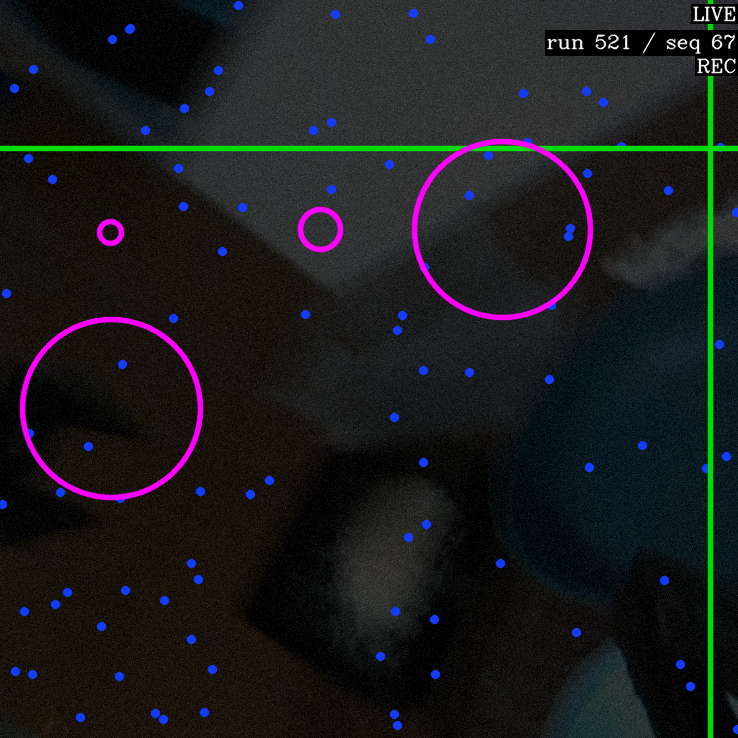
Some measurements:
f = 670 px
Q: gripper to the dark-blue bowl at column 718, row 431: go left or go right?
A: right
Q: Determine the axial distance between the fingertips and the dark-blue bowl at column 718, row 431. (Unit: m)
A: Looks like 0.226 meters.
